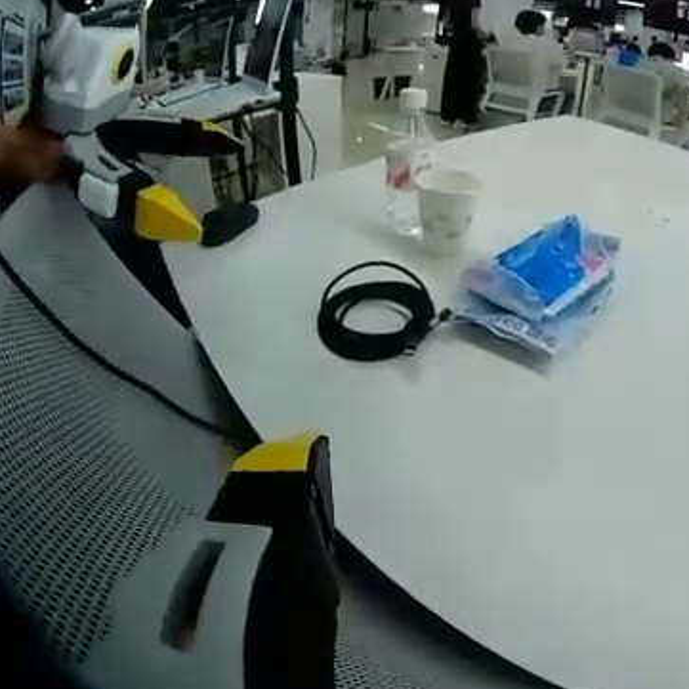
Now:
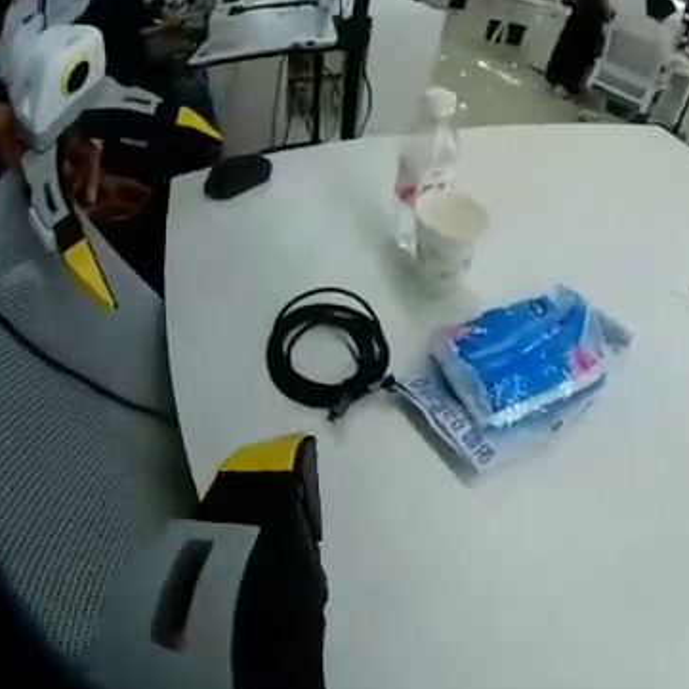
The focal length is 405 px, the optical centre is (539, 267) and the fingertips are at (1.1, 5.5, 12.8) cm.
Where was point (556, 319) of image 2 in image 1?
[556, 236]
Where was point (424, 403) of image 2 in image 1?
[483, 319]
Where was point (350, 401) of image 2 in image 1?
[418, 339]
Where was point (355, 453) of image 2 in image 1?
[431, 378]
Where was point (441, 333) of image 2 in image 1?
[470, 272]
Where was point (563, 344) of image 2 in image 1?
[569, 254]
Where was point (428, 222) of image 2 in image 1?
[433, 187]
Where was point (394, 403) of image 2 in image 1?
[453, 332]
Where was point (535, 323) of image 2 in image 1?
[543, 240]
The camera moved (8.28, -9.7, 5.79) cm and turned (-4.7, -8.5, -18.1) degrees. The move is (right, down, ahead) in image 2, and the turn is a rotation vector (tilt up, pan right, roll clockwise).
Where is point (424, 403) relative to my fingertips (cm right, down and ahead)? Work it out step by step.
In image 1: (483, 319)
Lens distortion: too large to triangulate
Estimated depth ~ 28.9 cm
Right of the camera ~ -8.8 cm
Down from the camera ~ 10.4 cm
From the fingertips = (right, down, depth) - fingertips = (-8.8, 10.4, 28.9) - (1.1, 5.5, 12.8) = (-9.9, 4.9, 16.1) cm
If I closed now, would that point be between the fingertips? no
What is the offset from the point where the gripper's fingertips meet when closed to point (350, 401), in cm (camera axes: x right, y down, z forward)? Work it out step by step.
In image 1: (418, 339)
Lens distortion: too large to triangulate
Estimated depth ~ 27.3 cm
Right of the camera ~ -14.5 cm
Down from the camera ~ 10.3 cm
From the fingertips = (right, down, depth) - fingertips = (-14.5, 10.3, 27.3) - (1.1, 5.5, 12.8) = (-15.6, 4.8, 14.5) cm
If I closed now, would that point be between the fingertips? no
